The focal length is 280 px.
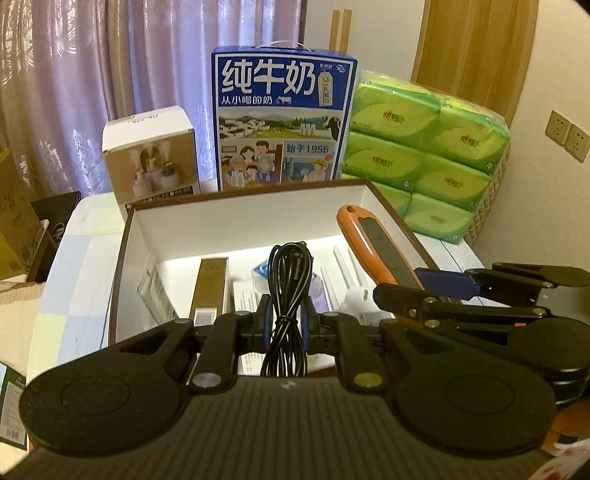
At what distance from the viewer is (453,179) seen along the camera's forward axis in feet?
1.294

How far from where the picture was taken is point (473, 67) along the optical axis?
487mm

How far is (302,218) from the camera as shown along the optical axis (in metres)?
0.413

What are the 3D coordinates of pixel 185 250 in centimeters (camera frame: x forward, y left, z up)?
(39.3, 15.5, -2.4)

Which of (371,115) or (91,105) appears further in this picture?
(91,105)

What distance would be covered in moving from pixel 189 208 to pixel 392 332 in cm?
31.4

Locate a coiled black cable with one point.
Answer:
(288,295)

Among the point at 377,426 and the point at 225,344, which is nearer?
the point at 377,426

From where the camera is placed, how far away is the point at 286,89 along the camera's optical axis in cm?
38.6

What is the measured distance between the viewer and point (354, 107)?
0.377 metres

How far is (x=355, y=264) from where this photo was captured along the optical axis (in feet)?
1.398

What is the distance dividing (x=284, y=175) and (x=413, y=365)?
46.2 cm

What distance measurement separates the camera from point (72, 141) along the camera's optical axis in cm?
103.3

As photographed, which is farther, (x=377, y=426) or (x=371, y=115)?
(x=371, y=115)

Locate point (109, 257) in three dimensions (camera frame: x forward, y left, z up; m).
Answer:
(0.387, 0.298, -0.037)

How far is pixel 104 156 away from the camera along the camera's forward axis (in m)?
0.290

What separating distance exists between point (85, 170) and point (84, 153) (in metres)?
0.106

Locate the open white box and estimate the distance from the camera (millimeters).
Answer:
(254, 211), 378 millimeters

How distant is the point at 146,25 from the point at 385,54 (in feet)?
3.219
